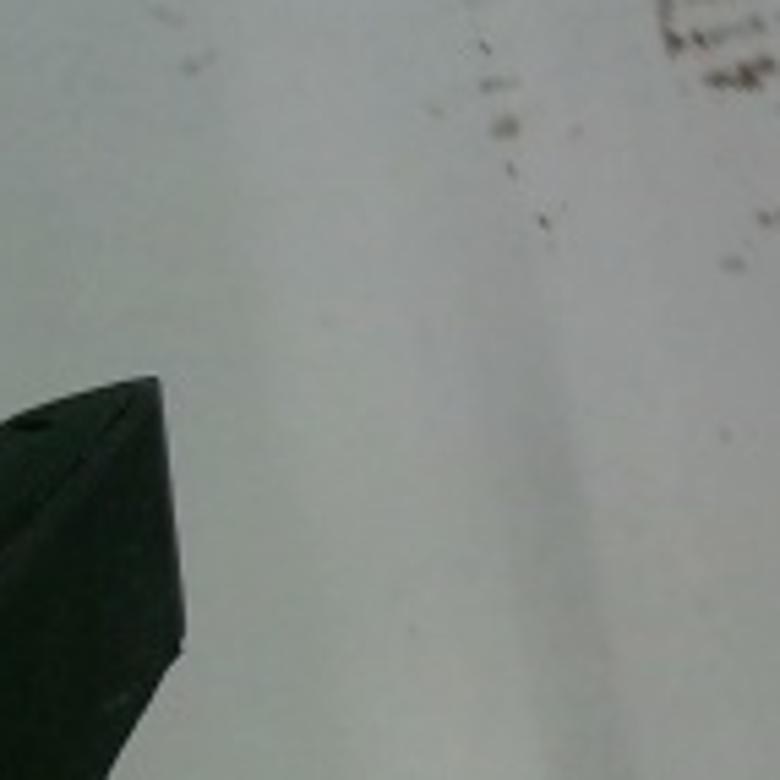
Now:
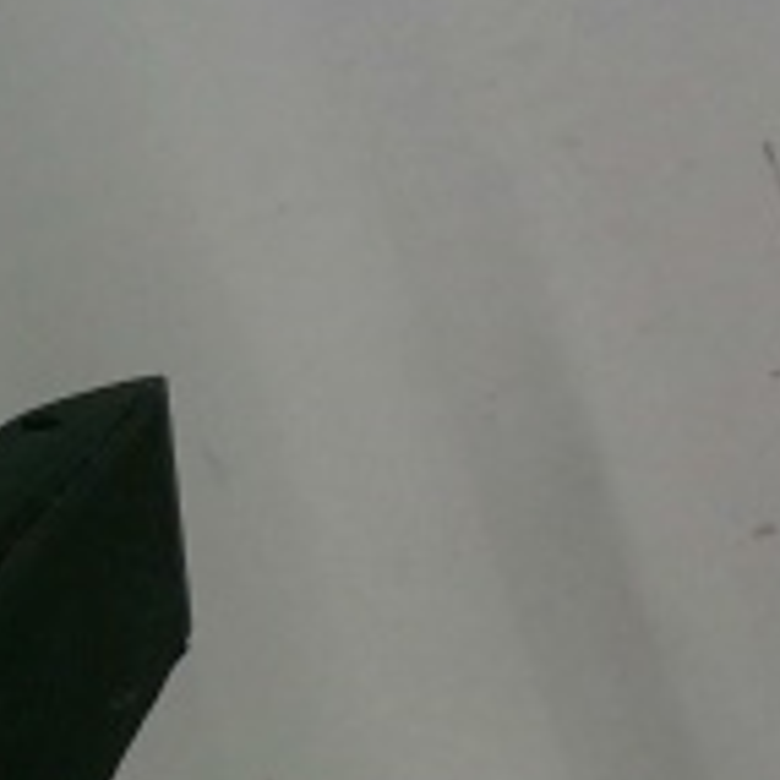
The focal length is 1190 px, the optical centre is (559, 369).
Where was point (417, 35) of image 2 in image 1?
[573, 467]
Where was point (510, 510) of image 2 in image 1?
out of view
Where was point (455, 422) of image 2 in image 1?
out of view
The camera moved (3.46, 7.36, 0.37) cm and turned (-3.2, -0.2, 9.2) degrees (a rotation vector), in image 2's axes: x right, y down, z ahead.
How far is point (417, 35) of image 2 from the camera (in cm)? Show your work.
Match in image 1: (573, 467)
Lens distortion: small
With the camera's turn undone = (573, 467) rotated by (3.2, 0.2, -9.2) degrees = (587, 397)
Shift in y = 397 - 35 = 362 px
Pixels from centre = 397 - 369 = 28 px
Depth = (focal length * move down - pixels from centre * move ahead) / shift = (1190 * 7.36 - 28 * 0.37) / 362 = (8758.4 - 10.36) / 362 = 8748.04 / 362 = 24.2 cm
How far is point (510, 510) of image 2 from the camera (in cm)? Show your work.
Match in image 1: out of view, so can't triangulate
Estimated depth: about 22.6 cm
